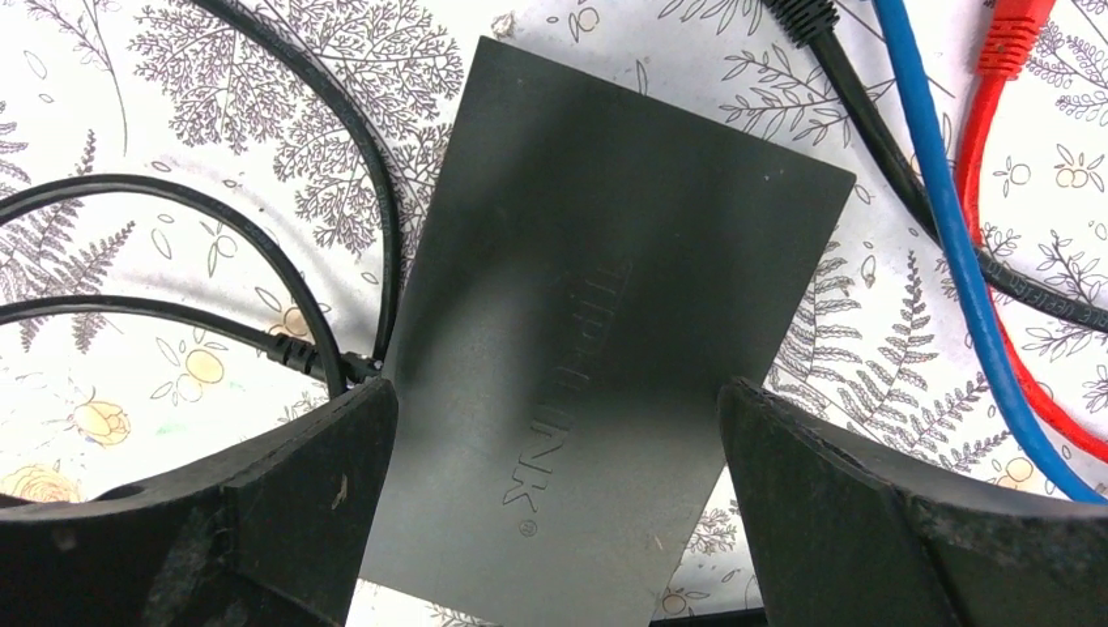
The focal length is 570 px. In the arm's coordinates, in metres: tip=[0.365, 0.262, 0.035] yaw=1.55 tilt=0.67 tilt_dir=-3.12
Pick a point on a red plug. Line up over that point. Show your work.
Red plug: at (1017, 32)
Spot straight below the gripper: (557, 382)
Offset right in the image ≈ 0.119 m
Offset up in the image ≈ 0.089 m
Image right, in the arm's axes = (cos(yaw), sin(yaw)) = (cos(1.55), sin(1.55)) = (0.021, 1.000)
Image up, in the arm's axes = (-sin(yaw), cos(yaw)) = (-1.000, 0.021)
Move = offset right * image right + offset up * image up = 0.119 * (0.021, 1.000) + 0.089 * (-1.000, 0.021) = (-0.087, 0.121) m
New position = tip + move = (0.365, 0.262) + (-0.087, 0.121) = (0.278, 0.383) m
Length of the move = sqrt((-0.087)^2 + 0.121^2) = 0.149 m
Lined up before moving (within 0.02 m)? 0.149 >= 0.02, so no
